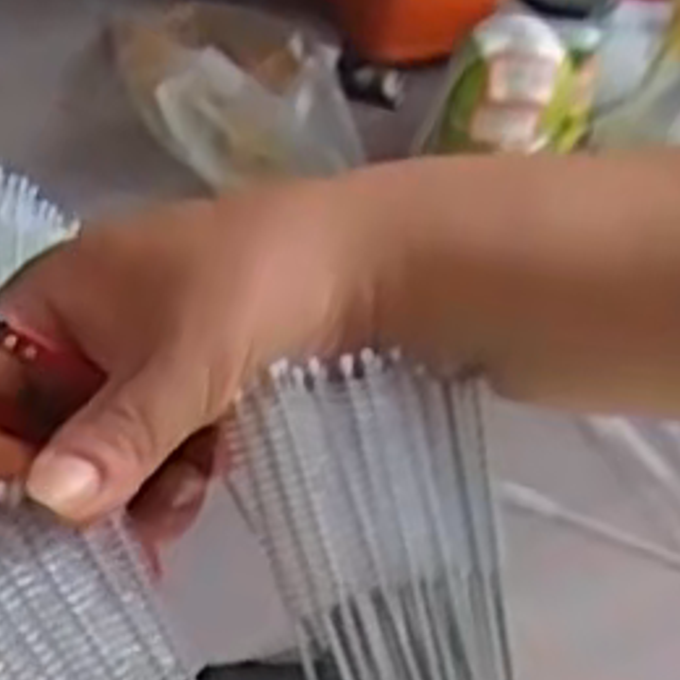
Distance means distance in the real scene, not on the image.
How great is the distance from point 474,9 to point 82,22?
25.2 centimetres

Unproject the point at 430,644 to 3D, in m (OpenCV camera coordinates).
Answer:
(0.021, 0.072, 0.365)

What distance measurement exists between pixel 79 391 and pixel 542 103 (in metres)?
0.478

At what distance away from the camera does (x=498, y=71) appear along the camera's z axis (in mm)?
785

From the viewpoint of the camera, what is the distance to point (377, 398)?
1.228ft

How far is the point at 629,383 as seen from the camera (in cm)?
40.2

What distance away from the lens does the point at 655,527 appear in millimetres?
788

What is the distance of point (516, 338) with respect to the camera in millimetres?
381

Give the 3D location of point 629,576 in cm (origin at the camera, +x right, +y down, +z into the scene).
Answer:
(14.0, 11.6, 77.4)

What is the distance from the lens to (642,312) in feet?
1.254

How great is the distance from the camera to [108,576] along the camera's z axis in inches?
13.32

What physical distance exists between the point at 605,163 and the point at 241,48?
57.1 centimetres

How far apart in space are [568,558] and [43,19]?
47.8 cm

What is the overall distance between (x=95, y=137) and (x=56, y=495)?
0.614 meters

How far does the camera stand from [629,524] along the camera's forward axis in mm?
787

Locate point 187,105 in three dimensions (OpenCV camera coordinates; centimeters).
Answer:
(-9.0, -13.8, 89.1)

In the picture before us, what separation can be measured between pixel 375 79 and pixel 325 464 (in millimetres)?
645

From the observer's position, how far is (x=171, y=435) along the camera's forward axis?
33.8 centimetres
